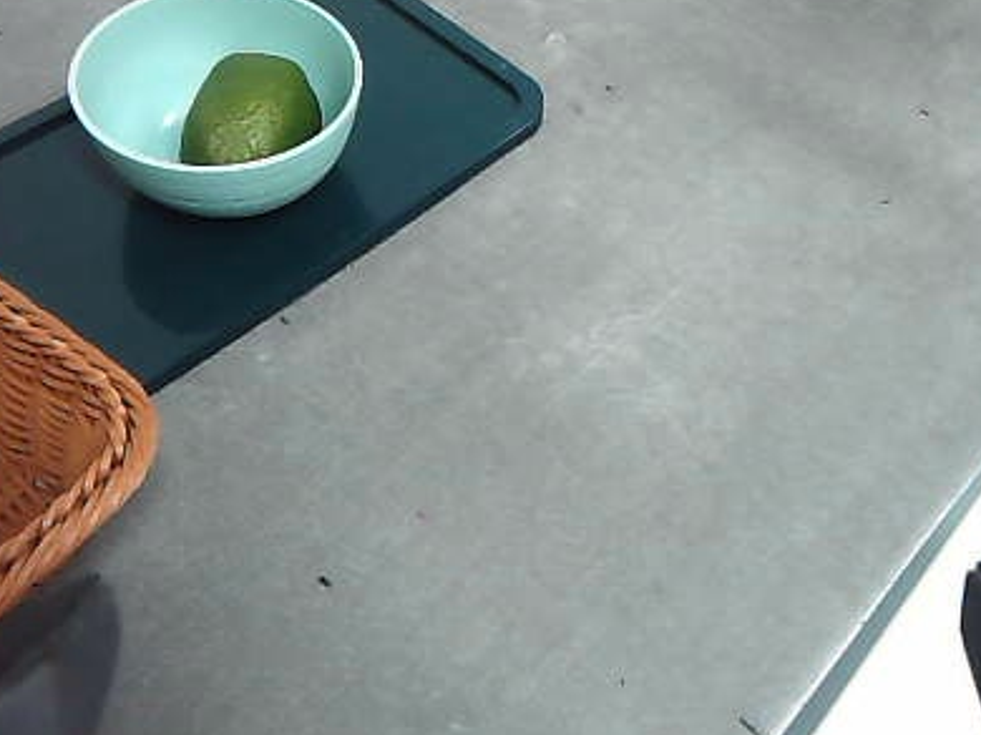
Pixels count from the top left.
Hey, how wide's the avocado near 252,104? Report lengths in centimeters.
5.6cm
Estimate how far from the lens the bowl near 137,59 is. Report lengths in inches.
20.3in
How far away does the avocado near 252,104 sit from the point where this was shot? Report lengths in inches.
20.0in
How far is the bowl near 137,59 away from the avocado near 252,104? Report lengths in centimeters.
5.9cm
